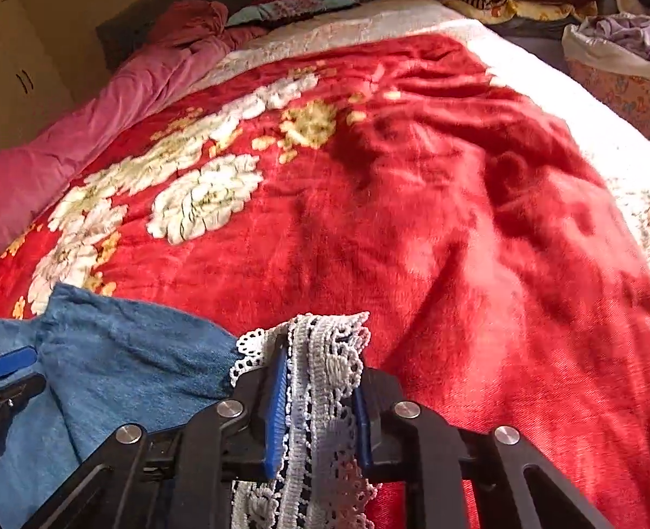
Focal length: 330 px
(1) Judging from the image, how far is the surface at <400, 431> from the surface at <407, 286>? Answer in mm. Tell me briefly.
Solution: The Euclidean distance from the surface at <400, 431> to the surface at <407, 286> measures 80 millimeters.
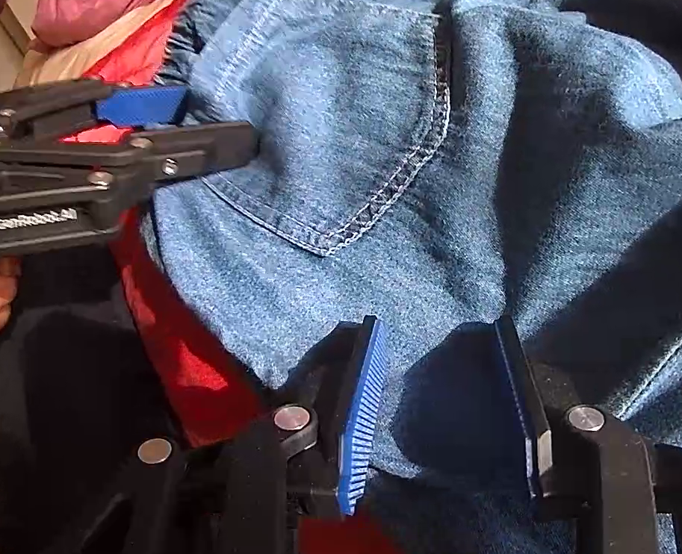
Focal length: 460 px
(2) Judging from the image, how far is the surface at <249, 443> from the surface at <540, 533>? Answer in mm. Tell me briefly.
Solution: The Euclidean distance from the surface at <249, 443> to the surface at <540, 533> measures 63 millimeters.
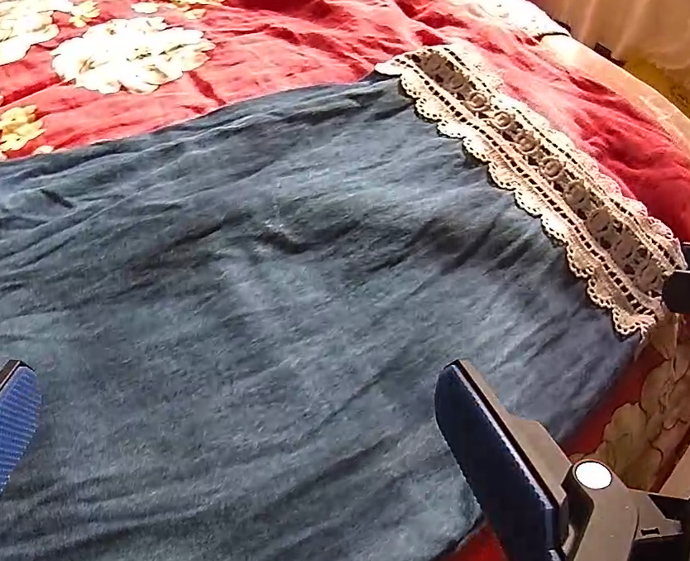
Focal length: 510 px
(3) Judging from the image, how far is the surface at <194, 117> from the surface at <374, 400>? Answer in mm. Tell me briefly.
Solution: The Euclidean distance from the surface at <194, 117> to the surface at <374, 400> measures 179 millimeters.
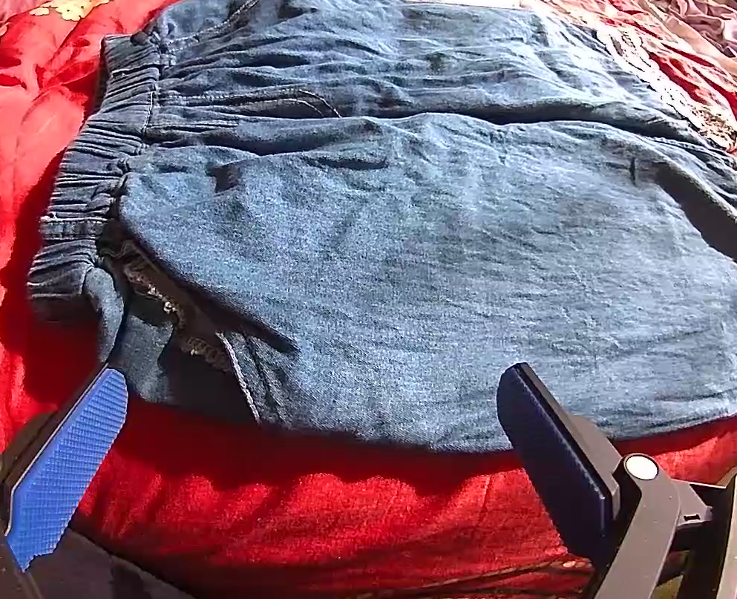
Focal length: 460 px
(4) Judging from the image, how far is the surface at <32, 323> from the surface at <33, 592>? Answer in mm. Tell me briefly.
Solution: The Euclidean distance from the surface at <32, 323> to the surface at <33, 592> measures 152 millimeters.
